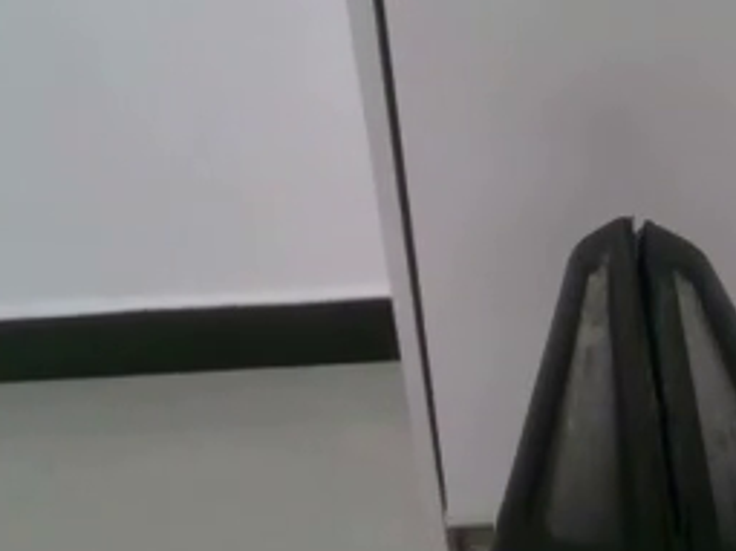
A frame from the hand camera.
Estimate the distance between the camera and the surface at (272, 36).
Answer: 67.7 centimeters.
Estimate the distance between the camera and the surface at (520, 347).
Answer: 44.4 centimeters.
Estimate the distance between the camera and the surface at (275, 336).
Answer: 85.4 centimeters.
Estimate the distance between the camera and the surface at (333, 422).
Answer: 83.3 centimeters.
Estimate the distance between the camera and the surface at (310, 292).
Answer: 83.1 centimeters.
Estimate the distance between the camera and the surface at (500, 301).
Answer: 42.5 centimeters.
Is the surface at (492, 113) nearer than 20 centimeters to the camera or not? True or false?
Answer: False.
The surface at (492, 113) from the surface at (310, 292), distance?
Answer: 48.7 centimeters.
